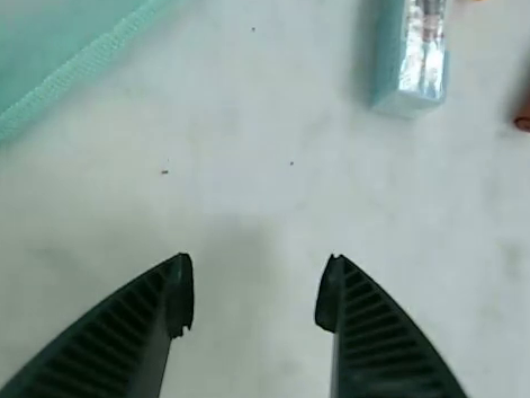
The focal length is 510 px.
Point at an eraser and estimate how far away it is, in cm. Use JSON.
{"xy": [415, 27], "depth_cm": 18.4}
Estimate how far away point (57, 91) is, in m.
0.17
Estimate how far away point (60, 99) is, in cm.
17.9
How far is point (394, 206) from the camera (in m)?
0.19
